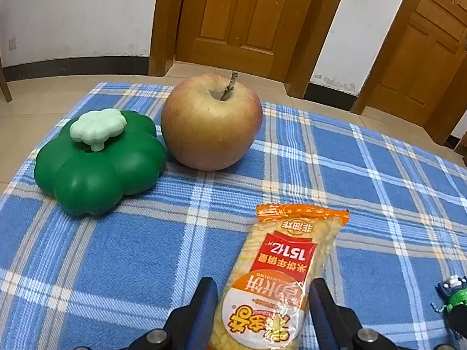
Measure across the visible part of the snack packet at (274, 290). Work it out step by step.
True size ≈ 3.5 cm
Endpoints: (229, 277), (307, 300)
Apparent size = sqrt((307 - 229)^2 + (300 - 277)^2) = 81 px
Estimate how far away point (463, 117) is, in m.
1.71
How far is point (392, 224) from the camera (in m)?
0.21
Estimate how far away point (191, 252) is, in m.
0.15
